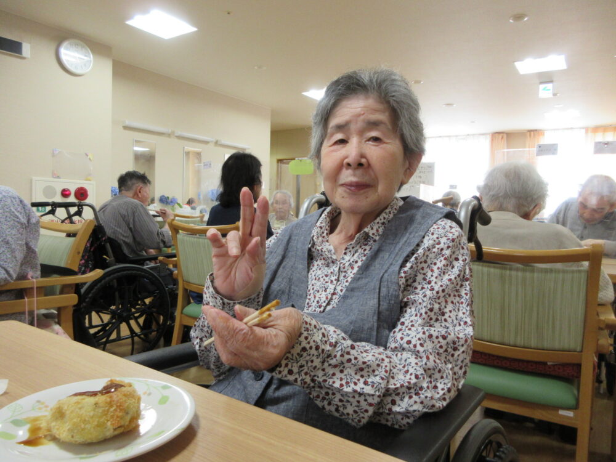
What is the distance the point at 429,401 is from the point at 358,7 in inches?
152

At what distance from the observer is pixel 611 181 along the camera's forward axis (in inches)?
114

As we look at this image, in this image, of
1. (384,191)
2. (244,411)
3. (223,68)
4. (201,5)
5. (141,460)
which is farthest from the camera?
(223,68)

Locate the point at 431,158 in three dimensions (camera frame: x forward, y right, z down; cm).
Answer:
(1083, 318, -186)

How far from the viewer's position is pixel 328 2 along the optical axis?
3.72 metres

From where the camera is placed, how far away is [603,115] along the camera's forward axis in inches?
313

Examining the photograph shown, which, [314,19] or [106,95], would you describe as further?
[106,95]

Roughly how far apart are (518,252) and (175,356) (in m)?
0.98

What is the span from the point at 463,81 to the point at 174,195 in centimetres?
444

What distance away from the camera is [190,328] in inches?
96.1

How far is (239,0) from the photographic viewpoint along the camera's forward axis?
3.76 metres

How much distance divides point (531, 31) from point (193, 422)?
4.93 m

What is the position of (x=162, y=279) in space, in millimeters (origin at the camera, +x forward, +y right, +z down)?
(2932, -1011, 337)

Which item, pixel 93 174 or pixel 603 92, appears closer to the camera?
pixel 93 174

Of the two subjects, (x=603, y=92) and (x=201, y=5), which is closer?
(x=201, y=5)

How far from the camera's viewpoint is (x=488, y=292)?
1.38 metres

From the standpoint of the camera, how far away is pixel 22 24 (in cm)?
410

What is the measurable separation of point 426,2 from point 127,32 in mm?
3102

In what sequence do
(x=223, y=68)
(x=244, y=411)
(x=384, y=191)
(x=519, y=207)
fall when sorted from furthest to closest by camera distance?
(x=223, y=68), (x=519, y=207), (x=384, y=191), (x=244, y=411)

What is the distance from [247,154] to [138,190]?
1.40m

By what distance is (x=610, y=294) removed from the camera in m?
1.60

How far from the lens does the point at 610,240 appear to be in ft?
9.75

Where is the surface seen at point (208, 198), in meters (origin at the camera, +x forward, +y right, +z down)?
(6.85, -1.62, -0.53)
